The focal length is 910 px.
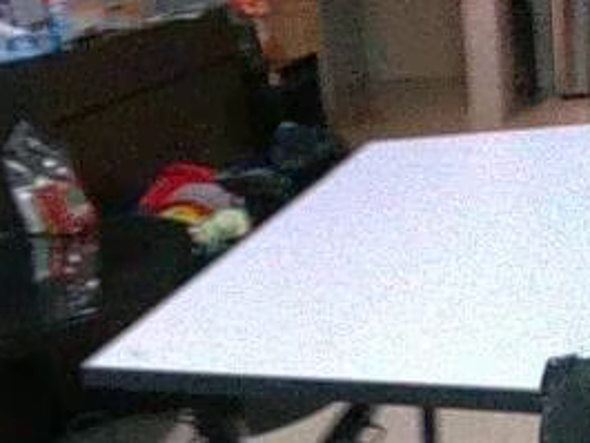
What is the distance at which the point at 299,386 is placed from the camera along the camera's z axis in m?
0.57

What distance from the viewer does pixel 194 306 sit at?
721mm

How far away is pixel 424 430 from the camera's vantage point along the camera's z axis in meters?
1.07

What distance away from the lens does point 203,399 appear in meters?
0.61

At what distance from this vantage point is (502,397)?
1.719ft
